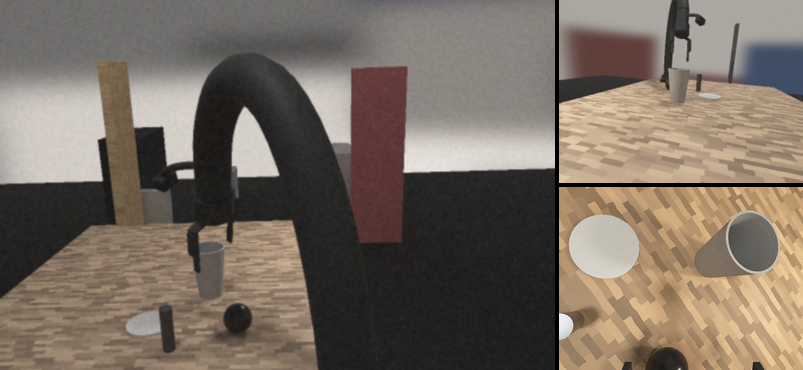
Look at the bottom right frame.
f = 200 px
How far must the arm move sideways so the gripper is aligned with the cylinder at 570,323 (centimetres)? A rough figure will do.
left by 11 cm
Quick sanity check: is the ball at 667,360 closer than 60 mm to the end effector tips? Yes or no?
no
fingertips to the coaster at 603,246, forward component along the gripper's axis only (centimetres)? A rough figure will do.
16 cm
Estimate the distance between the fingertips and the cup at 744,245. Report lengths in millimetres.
200 mm
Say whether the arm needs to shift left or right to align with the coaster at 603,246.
left
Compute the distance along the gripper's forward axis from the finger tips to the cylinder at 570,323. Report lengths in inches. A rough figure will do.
2 in
